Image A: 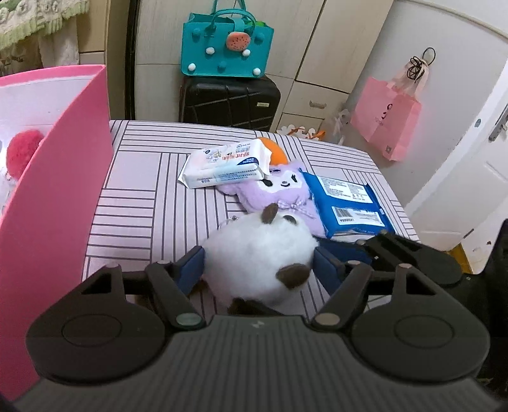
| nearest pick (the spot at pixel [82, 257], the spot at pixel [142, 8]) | spot at pixel [82, 257] |
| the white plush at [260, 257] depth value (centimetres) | 13.4 |
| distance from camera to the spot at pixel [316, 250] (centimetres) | 14.9 |
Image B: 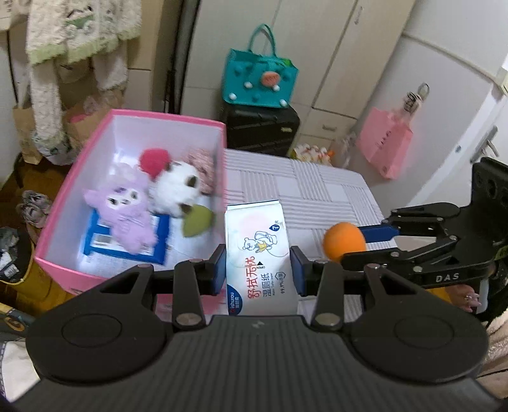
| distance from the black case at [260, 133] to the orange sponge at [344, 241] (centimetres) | 88.5 |
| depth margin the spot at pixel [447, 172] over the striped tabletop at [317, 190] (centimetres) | 27.4 |
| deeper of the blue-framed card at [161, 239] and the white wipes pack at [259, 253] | blue-framed card |
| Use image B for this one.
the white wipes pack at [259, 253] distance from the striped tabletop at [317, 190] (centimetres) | 39.6 |
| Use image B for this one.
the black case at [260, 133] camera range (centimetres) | 102.6 |
